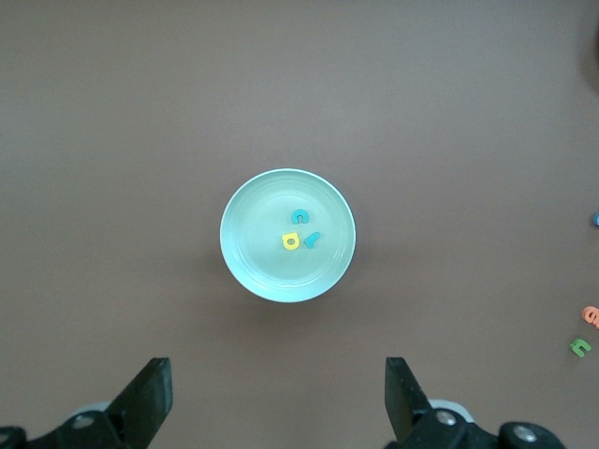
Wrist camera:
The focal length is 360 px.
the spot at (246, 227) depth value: 54.7 cm.
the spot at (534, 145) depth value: 53.6 cm.
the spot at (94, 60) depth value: 52.1 cm.
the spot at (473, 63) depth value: 52.1 cm.
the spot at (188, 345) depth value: 57.9 cm.
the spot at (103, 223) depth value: 55.3 cm.
